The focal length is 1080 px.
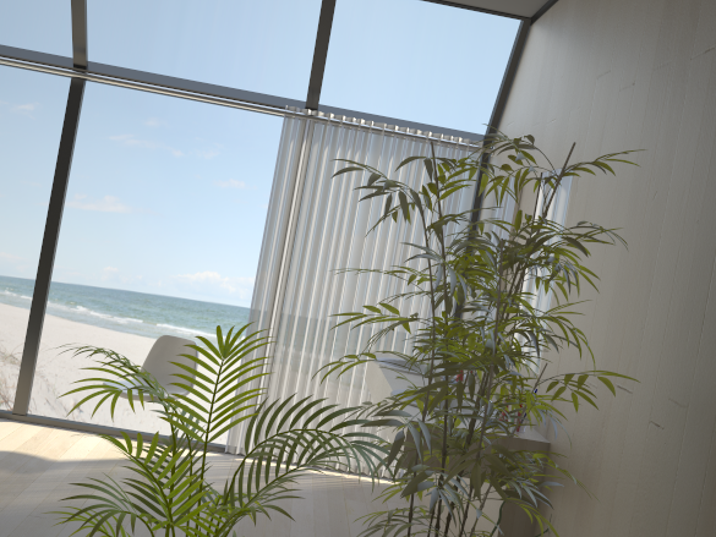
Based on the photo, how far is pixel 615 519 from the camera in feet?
10.2

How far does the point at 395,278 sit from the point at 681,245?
11.8ft

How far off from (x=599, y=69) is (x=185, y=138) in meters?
13.0

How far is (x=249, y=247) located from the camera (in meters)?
16.7

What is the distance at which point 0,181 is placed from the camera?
1596 cm

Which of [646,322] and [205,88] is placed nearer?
[646,322]

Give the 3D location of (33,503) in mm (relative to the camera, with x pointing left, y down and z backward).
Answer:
(1426, 1034, -4850)

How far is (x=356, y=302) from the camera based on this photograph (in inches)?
254

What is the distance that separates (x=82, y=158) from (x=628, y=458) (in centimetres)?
1427

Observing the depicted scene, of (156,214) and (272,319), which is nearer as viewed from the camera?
(272,319)

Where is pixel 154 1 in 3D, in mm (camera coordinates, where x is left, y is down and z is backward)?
(3060, -4028, -16410)

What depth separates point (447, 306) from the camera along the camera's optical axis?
2778 millimetres

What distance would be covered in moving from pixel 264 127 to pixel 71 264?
11.7 ft

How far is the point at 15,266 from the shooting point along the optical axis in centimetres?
1614

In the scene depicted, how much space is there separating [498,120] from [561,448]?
9.78 feet

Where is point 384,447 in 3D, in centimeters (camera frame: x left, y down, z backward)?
(-7, 48, -294)

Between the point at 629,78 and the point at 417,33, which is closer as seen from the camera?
the point at 629,78

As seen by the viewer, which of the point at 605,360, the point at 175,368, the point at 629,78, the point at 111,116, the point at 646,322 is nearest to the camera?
the point at 646,322

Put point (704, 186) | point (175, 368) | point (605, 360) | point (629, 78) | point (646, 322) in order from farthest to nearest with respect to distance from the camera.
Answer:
point (175, 368) → point (629, 78) → point (605, 360) → point (646, 322) → point (704, 186)

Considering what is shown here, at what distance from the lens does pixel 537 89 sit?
5.39m

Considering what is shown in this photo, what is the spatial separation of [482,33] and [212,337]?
20.4 ft

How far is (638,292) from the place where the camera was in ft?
10.7

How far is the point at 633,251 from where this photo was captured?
11.0 ft
